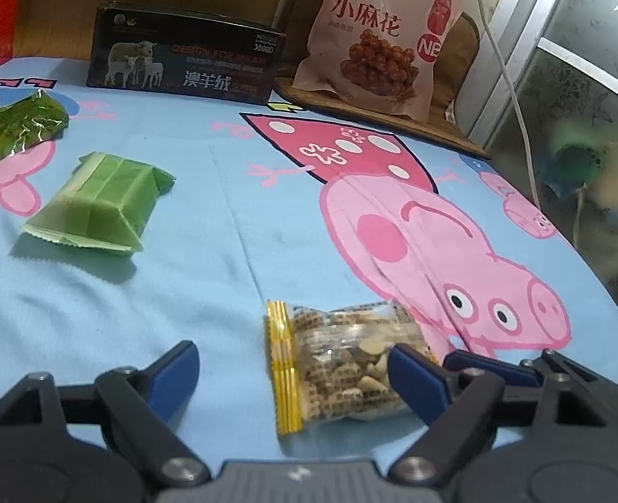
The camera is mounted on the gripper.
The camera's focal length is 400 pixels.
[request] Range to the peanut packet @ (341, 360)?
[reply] 167 millimeters
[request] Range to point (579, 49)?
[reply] 521 millimeters
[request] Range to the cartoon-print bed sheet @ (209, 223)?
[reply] 231 millimeters
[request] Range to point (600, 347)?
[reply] 296 millimeters
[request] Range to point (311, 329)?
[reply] 175 millimeters
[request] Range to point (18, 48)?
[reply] 369 millimeters
